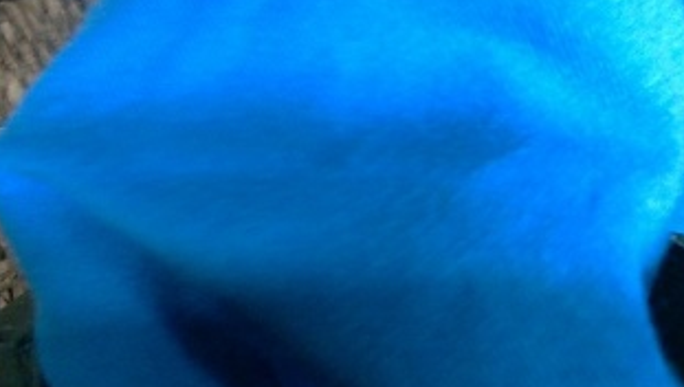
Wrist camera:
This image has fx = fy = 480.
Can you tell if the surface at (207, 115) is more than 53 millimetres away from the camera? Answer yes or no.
yes
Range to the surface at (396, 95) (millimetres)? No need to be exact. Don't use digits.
seventy-four millimetres
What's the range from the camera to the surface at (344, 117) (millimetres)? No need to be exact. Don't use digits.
seventy-four millimetres
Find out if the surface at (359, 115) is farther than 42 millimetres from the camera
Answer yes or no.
yes
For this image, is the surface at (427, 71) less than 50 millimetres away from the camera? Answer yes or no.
no
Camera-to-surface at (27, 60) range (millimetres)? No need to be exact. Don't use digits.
ninety-two millimetres
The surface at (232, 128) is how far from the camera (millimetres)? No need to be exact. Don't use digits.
seventy-four millimetres
